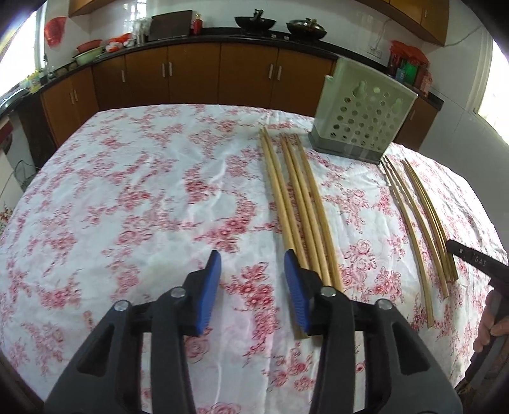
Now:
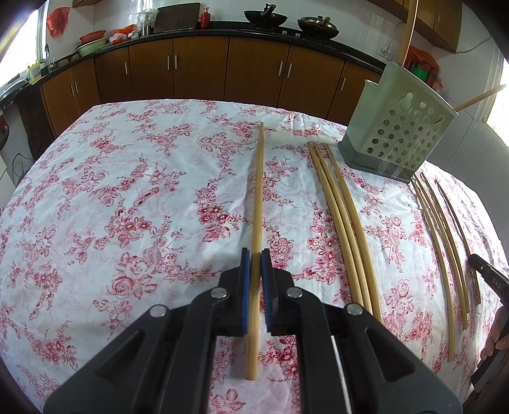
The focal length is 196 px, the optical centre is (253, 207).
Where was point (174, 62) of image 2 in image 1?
[169, 69]
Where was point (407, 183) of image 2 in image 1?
[377, 164]
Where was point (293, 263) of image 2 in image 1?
[255, 218]
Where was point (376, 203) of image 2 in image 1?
[338, 178]
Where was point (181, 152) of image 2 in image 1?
[174, 145]
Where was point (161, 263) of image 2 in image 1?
[156, 219]
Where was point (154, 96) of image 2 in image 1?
[151, 101]
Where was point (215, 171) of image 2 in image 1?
[200, 157]
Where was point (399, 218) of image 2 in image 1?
[362, 191]
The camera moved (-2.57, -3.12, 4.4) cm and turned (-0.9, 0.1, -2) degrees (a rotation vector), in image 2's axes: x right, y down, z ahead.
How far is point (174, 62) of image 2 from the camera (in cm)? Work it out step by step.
Match in image 1: (169, 69)
Lens distortion: too large to triangulate
Depth: about 94.6 cm
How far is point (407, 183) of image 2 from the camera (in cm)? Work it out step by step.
Match in image 1: (377, 164)
Lens distortion: too large to triangulate
Depth: about 22.6 cm
